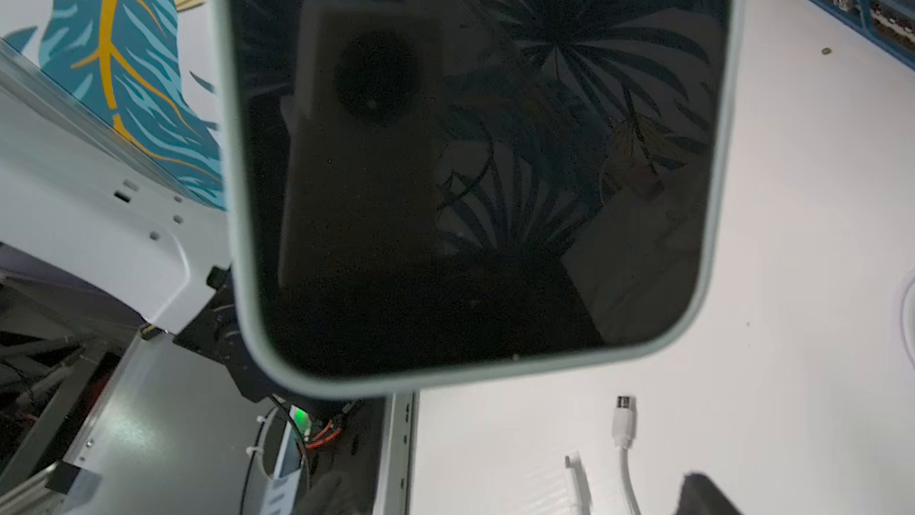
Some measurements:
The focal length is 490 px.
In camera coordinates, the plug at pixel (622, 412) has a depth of 272 mm.
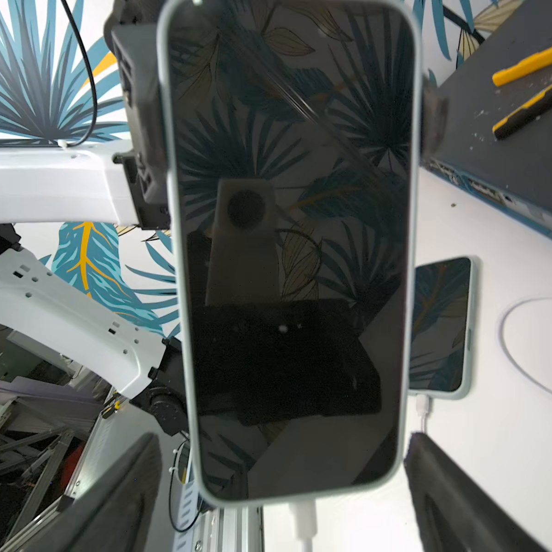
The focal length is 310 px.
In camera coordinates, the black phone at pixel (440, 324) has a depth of 315 mm.
